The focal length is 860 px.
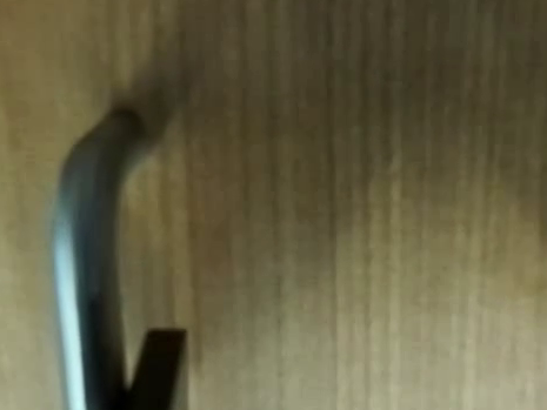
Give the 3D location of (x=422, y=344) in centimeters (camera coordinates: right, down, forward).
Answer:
(2.7, 2.5, 15.5)

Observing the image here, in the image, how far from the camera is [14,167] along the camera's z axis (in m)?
0.152

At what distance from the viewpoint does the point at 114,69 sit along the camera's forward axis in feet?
0.481

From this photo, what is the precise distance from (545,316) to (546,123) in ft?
0.112

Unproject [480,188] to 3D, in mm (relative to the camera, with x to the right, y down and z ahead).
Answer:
(35, -3, 148)

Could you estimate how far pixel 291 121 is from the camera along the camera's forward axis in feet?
0.483

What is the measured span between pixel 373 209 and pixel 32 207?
0.197 ft

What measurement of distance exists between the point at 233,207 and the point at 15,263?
41mm

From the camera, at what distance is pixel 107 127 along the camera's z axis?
0.143 metres

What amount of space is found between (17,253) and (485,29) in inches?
3.52

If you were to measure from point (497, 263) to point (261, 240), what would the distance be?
4.1cm

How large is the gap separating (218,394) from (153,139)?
4.9 cm

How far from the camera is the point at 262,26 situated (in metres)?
0.144

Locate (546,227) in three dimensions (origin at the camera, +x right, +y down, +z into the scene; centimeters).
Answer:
(4.7, 0.4, 14.9)

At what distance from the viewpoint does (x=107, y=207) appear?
13.3cm

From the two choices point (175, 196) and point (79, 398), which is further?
point (175, 196)

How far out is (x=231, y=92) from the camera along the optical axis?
0.146 metres

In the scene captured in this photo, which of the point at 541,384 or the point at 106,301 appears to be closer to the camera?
the point at 106,301

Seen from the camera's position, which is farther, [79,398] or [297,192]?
[297,192]

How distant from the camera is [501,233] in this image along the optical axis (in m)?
0.150

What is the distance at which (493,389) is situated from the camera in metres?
0.157
